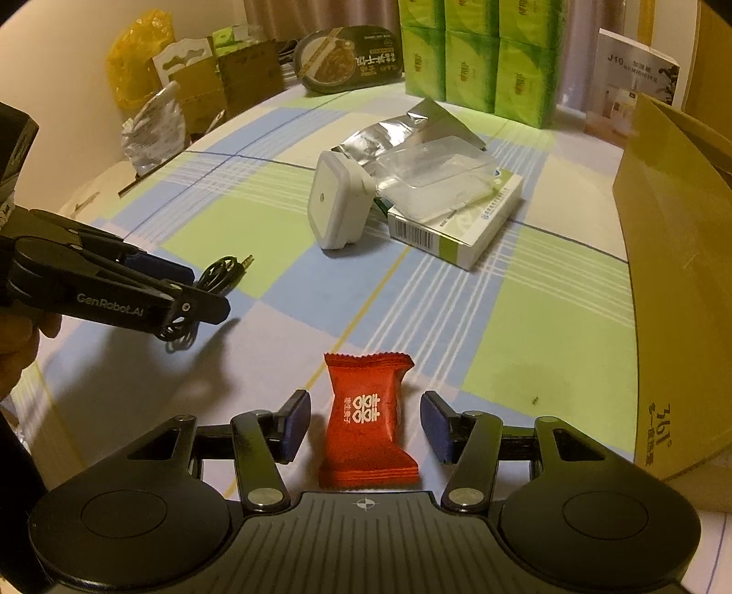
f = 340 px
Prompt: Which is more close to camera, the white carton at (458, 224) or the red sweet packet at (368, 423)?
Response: That would be the red sweet packet.

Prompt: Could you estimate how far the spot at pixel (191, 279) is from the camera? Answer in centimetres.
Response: About 23.8 centimetres.

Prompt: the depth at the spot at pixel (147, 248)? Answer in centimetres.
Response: Somewhere near 29.2 centimetres.

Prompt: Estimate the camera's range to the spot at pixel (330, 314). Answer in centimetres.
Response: 22.2 centimetres or so.

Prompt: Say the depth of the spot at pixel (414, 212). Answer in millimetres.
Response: That's 244 millimetres.

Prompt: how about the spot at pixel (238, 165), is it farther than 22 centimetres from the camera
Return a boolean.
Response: true

